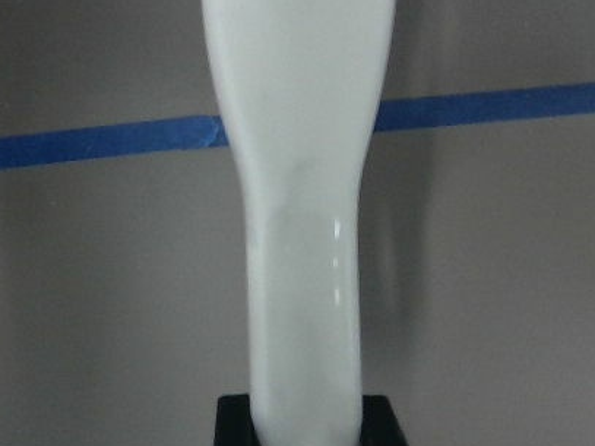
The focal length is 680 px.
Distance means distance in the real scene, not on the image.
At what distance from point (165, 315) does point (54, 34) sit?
97 mm

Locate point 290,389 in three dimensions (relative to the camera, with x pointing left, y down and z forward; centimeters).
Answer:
(0.2, 3.5, 14.4)

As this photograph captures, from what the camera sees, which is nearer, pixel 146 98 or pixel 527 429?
pixel 146 98

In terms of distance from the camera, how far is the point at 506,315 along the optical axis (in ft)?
0.809

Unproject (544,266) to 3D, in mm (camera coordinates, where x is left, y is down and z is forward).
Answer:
(-85, 15, 240)

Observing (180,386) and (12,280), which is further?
(180,386)

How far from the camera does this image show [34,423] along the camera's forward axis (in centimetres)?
23.8

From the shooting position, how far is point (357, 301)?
0.492 ft

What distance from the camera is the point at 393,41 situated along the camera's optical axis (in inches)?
7.91

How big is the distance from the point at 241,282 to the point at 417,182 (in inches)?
2.60

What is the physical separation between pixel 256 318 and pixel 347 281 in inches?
0.82

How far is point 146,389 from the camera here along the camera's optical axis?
239 millimetres

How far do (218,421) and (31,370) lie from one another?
11.3 centimetres

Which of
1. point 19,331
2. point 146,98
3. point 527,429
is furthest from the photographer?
point 527,429

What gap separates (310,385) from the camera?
5.70 inches

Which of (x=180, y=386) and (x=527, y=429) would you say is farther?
(x=527, y=429)

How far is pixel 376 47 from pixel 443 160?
81mm

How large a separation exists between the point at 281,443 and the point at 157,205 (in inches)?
3.68

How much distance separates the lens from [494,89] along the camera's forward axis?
0.694ft

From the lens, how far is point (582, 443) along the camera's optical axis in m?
0.276

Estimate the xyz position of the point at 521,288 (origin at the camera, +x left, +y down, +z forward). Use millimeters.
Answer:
(-77, 23, 243)

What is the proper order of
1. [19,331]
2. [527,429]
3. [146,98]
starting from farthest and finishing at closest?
[527,429]
[19,331]
[146,98]

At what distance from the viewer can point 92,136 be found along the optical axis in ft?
0.653
